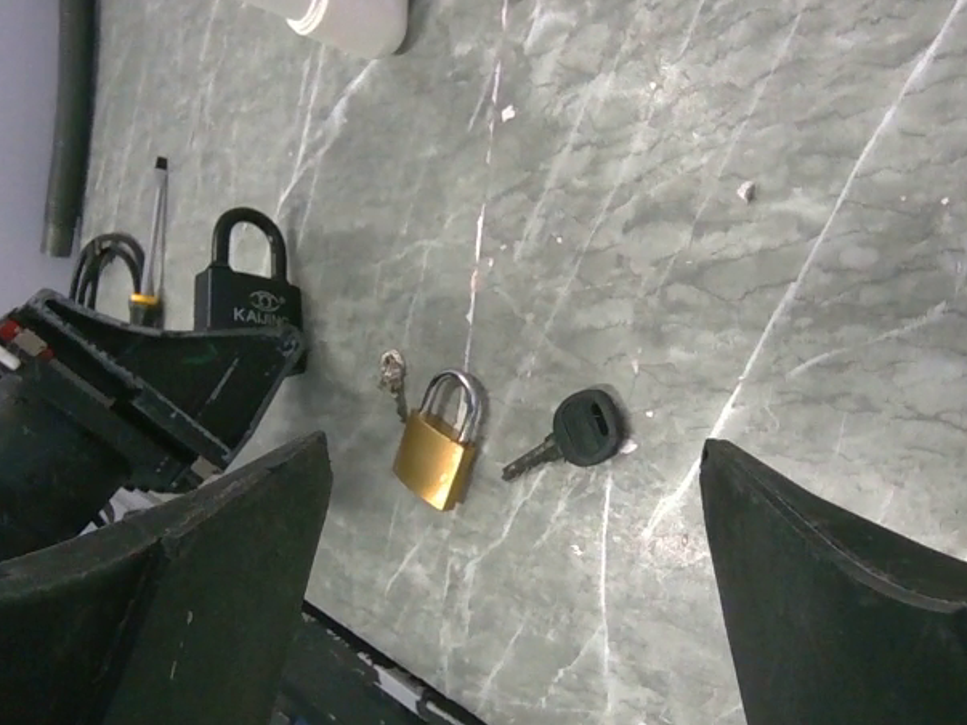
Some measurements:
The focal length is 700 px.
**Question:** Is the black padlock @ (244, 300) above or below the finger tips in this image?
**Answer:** Above.

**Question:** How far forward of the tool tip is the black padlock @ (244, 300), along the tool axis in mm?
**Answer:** Roughly 170 mm.

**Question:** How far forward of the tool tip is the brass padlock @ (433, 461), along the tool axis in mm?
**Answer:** Roughly 79 mm.

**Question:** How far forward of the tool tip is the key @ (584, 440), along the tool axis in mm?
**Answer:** Roughly 62 mm.

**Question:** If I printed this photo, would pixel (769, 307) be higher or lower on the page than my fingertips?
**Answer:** Higher.

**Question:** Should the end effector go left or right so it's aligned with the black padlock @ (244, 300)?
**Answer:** Left.

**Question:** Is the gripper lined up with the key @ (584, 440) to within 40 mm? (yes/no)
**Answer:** No.

